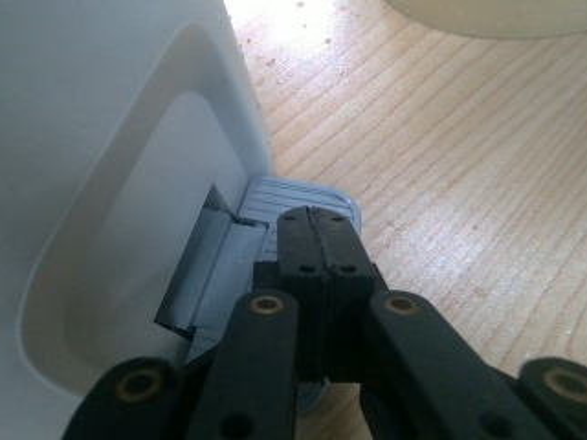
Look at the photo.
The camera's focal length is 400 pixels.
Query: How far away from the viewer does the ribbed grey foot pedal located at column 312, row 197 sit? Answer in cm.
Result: 11.3 centimetres
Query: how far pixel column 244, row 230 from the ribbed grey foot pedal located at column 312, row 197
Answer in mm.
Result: 22 millimetres
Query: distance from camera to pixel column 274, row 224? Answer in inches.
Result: 4.2 inches
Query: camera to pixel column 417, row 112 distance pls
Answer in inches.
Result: 5.7 inches
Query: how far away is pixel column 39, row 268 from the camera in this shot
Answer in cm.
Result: 5.6 centimetres
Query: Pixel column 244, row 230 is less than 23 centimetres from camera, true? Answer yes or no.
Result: yes
